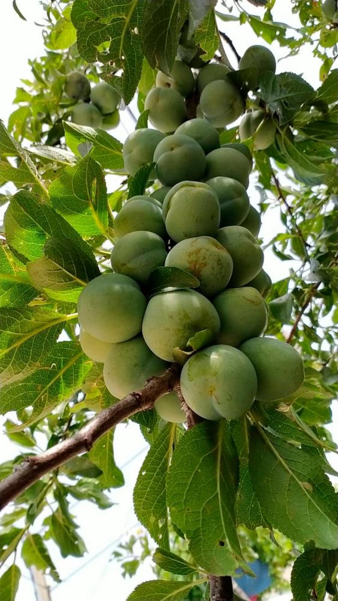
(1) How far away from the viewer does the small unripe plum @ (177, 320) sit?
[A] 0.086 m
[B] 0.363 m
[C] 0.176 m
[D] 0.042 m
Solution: B
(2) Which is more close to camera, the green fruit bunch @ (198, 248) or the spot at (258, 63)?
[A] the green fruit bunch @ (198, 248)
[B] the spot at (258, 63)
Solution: A
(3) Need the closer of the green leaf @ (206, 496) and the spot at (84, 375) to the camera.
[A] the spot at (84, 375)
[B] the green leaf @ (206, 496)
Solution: B
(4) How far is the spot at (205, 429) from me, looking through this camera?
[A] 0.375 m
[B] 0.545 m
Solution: A
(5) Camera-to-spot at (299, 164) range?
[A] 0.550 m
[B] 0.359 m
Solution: A
